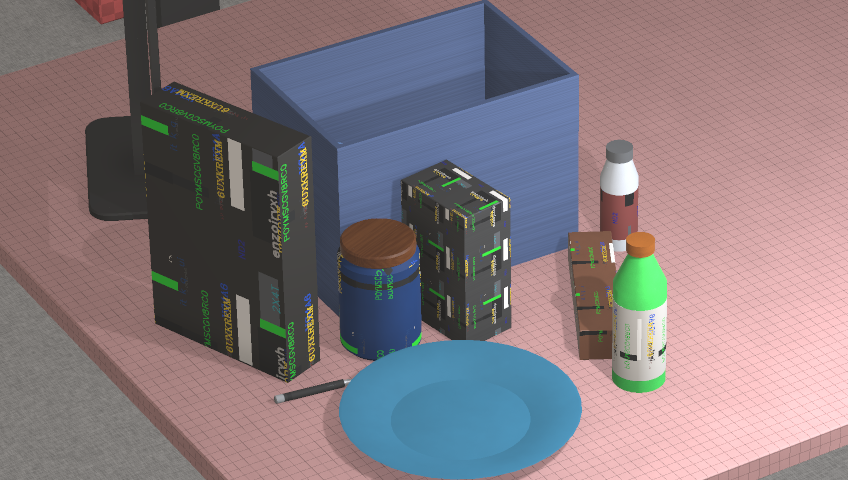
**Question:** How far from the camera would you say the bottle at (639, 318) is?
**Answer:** 4.05m

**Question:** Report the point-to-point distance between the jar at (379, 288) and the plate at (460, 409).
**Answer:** 0.16m

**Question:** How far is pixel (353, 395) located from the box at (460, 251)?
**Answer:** 0.19m

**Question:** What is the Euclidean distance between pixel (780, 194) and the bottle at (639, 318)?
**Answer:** 0.44m

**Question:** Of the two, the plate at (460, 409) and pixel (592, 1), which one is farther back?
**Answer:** pixel (592, 1)

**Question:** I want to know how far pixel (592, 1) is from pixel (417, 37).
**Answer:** 0.53m

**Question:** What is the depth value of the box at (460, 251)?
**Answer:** 4.11m

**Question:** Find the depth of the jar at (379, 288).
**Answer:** 4.10m

